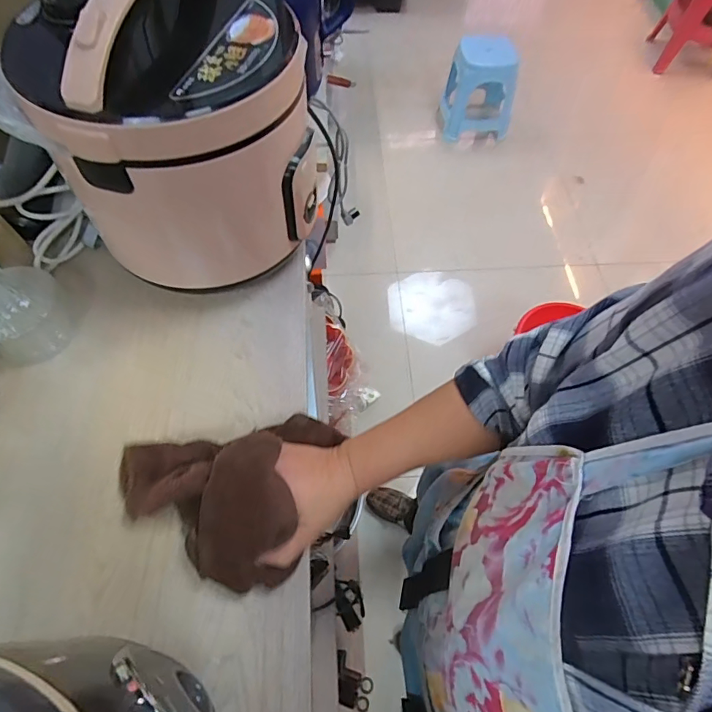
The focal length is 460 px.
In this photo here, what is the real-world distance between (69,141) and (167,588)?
0.41 meters

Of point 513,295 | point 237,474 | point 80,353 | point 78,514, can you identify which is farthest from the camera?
point 513,295

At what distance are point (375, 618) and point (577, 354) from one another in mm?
1122

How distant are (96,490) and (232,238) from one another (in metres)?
0.33

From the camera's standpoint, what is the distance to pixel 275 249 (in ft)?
2.13

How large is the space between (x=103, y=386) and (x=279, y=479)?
0.27m

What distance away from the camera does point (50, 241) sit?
62.8 centimetres

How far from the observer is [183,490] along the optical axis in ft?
1.46

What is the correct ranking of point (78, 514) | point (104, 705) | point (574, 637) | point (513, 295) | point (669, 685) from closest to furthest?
point (669, 685)
point (574, 637)
point (104, 705)
point (78, 514)
point (513, 295)

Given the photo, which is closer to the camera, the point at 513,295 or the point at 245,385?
the point at 245,385

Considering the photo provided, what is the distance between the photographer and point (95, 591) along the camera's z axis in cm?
44.9

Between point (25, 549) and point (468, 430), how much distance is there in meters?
0.46

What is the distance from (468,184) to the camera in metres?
2.26

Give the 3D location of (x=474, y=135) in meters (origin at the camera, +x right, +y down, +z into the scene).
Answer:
(0.548, -1.017, 2.144)

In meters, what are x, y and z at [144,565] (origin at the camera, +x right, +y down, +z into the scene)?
(-0.209, 0.207, 0.459)

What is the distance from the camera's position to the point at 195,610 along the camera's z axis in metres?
0.44

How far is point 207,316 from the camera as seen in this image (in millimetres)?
591

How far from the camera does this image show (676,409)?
21.3 cm

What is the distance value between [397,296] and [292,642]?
145.3 centimetres

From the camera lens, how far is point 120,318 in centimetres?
58.2

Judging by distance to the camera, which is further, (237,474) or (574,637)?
(237,474)

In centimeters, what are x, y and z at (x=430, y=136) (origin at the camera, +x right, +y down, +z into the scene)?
(34.1, -100.0, 211.6)

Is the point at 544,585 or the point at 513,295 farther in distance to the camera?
the point at 513,295
